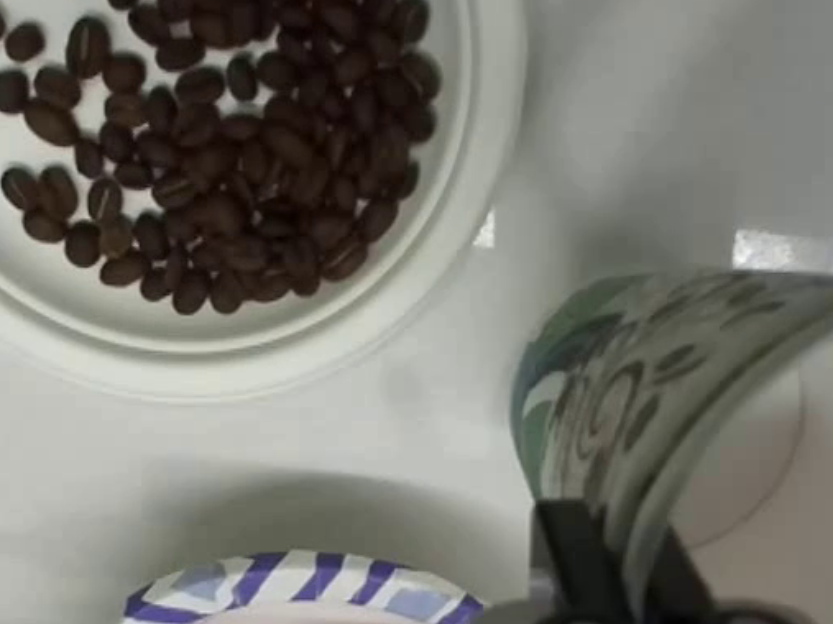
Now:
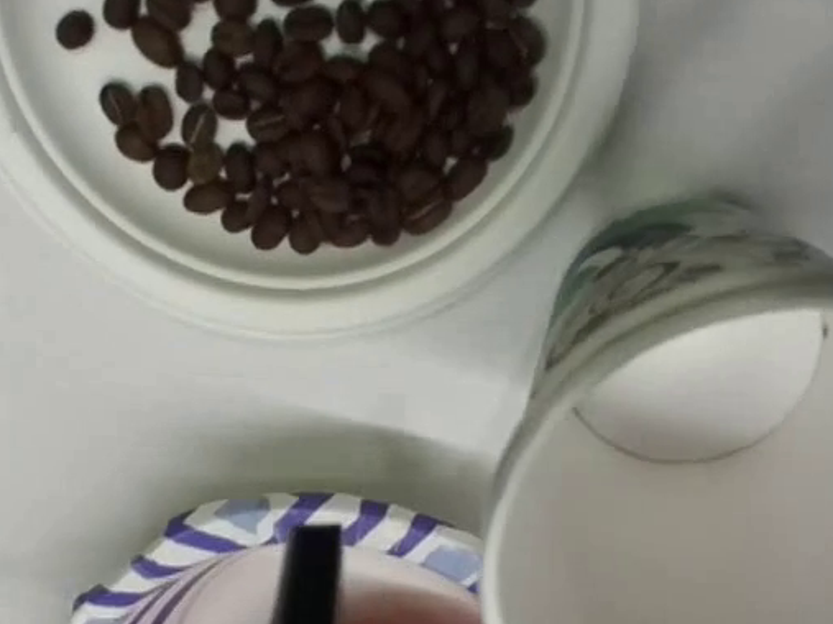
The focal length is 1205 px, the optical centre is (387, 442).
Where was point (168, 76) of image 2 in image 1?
[66, 154]
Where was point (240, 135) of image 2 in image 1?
[147, 204]
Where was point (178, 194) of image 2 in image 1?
[93, 270]
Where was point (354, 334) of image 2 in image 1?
[290, 386]
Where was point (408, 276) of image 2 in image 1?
[335, 323]
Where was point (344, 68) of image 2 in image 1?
[241, 125]
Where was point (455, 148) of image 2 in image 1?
[364, 191]
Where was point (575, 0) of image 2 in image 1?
[463, 31]
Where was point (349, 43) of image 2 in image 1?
[243, 100]
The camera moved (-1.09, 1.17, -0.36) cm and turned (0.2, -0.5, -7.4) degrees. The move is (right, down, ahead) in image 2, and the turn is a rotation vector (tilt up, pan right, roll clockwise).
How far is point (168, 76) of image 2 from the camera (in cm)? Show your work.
In image 1: (66, 154)
Lens distortion: small
With the camera's turn undone = (66, 154) rotated by (-0.2, 0.5, 7.4) degrees = (117, 121)
Shift in x = 117 - 168 = -51 px
Pixels from centre = 117 - 387 = -270 px
Depth = (focal length × move right - pixels from centre × move ahead) / shift = (1205 × (-1.09) - (-270) × (-0.36)) / (-51) = (-1313.45 - 97.2) / (-51) = -1410.65 / (-51) = 27.7 cm
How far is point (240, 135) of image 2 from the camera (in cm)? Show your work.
In image 1: (147, 204)
Lens distortion: small
With the camera's turn undone = (147, 204) rotated by (-0.2, 0.5, 7.4) degrees = (190, 181)
Shift in x = 190 - 240 = -50 px
Pixels from centre = 190 - 387 = -197 px
Depth = (focal length × move right - pixels from centre × move ahead) / shift = (1205 × (-1.09) - (-197) × (-0.36)) / (-50) = (-1313.45 - 70.92) / (-50) = -1384.37 / (-50) = 27.7 cm
